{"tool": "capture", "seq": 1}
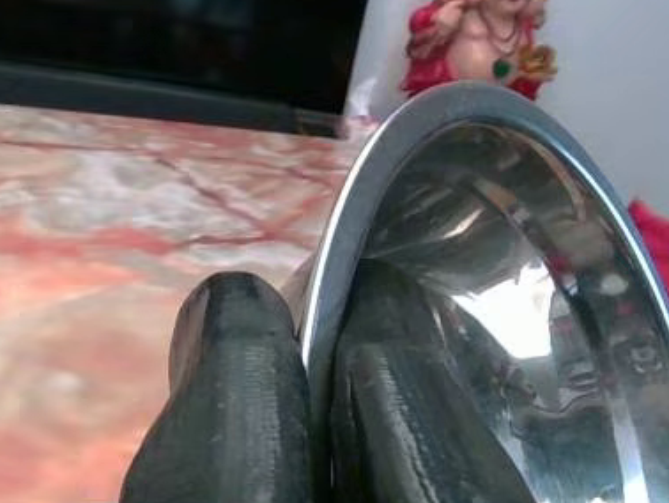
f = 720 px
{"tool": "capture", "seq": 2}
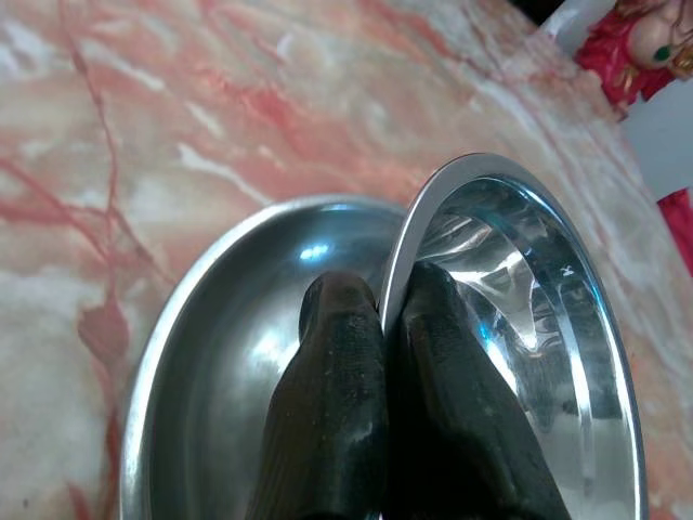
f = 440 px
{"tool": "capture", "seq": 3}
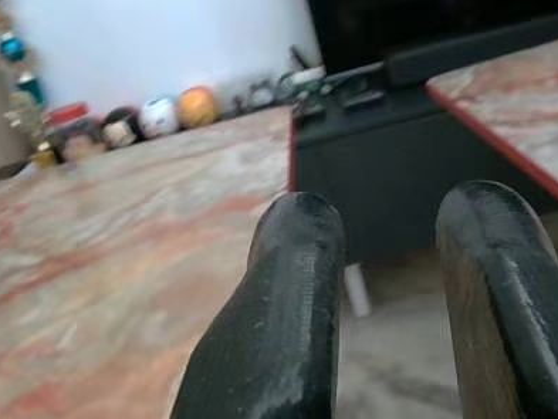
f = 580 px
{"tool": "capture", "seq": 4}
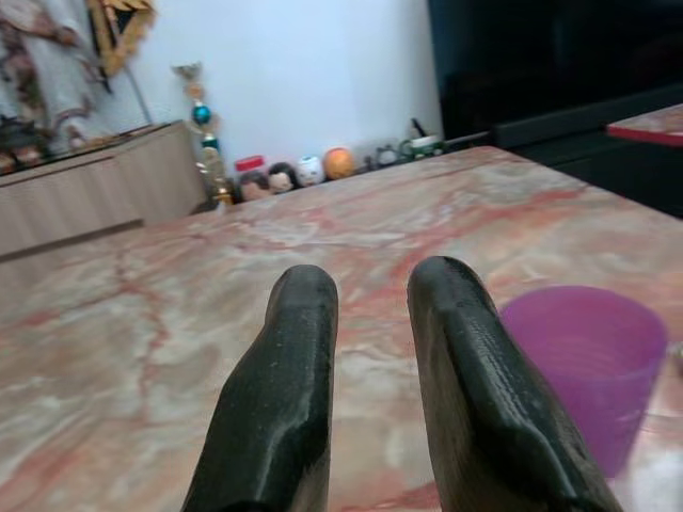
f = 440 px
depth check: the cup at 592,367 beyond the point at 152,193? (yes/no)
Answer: no
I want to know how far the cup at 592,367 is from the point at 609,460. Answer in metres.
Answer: 0.047 m
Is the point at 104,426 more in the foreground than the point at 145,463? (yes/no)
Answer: no
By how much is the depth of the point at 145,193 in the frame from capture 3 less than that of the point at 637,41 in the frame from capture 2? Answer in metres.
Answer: 0.459 m
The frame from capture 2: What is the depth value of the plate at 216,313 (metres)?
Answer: 0.143 m
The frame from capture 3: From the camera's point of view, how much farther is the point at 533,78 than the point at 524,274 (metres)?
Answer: 0.645 m
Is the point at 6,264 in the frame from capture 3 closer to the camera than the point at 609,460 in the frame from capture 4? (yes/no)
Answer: no
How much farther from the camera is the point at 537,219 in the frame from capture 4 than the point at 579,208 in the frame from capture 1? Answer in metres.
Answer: 0.353 m
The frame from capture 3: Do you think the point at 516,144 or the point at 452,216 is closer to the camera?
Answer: the point at 452,216
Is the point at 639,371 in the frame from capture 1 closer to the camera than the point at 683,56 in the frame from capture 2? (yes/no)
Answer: yes
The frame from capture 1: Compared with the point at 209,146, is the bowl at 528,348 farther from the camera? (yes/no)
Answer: no
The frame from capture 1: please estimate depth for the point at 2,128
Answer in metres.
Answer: 0.719 m
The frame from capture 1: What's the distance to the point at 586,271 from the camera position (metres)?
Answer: 0.184 m
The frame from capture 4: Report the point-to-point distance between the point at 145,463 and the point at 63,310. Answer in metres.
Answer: 0.409 m
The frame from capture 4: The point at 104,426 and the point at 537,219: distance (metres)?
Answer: 0.509 m
